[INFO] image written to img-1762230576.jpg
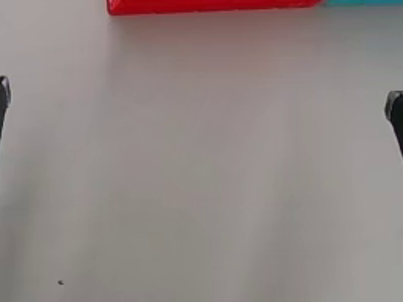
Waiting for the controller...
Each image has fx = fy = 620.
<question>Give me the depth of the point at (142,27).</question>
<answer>18.7 centimeters</answer>
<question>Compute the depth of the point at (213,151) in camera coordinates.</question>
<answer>19.0 centimeters</answer>
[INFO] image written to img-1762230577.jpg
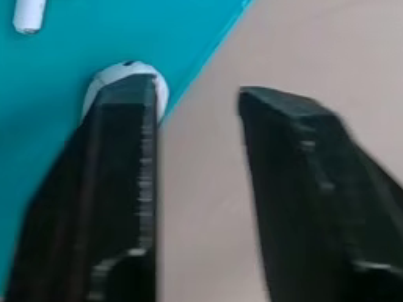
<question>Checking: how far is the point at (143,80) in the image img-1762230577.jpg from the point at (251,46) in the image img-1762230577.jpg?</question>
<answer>6.5 centimeters</answer>
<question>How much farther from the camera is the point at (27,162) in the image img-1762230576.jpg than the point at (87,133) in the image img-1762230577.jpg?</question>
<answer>9.4 centimeters</answer>
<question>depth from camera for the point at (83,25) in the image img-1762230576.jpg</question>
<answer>18.2 centimeters</answer>
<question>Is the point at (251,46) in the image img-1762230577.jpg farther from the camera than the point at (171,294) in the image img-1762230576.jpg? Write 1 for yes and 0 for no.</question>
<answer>0</answer>
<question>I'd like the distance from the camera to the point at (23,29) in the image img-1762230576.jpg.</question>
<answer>17.6 centimeters</answer>
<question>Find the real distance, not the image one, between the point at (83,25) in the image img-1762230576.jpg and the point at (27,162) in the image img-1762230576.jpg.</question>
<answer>4.4 centimeters</answer>
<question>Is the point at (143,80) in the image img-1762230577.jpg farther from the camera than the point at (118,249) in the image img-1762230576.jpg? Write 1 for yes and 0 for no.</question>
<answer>0</answer>
